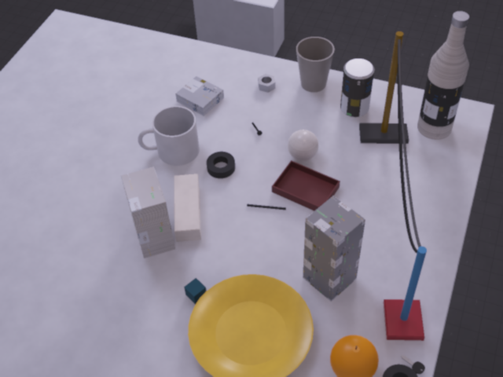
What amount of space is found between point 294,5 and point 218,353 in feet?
7.61

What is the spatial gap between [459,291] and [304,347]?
1181mm

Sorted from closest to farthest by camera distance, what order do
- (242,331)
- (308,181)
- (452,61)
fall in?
(242,331) < (452,61) < (308,181)

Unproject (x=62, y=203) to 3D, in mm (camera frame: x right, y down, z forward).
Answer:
(-394, 30, 1466)

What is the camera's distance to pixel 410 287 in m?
1.17

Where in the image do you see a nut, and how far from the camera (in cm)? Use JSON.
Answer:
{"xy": [266, 82], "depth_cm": 168.0}

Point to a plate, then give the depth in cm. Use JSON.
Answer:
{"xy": [251, 327], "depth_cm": 126.3}

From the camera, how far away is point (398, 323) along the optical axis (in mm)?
1246

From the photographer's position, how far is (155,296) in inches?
51.79

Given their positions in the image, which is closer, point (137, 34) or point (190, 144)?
point (190, 144)

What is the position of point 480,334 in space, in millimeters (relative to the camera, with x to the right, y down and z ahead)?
(700, 448, 2151)

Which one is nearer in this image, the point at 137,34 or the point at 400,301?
the point at 400,301

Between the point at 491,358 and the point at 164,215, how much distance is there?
4.189ft

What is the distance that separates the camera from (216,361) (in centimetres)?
121.5

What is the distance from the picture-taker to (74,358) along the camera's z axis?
124.1cm

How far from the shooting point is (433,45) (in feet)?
9.92

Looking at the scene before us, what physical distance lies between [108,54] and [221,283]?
2.479ft

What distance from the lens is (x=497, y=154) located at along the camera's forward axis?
261.6cm

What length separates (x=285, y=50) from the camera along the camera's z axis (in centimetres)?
303.4
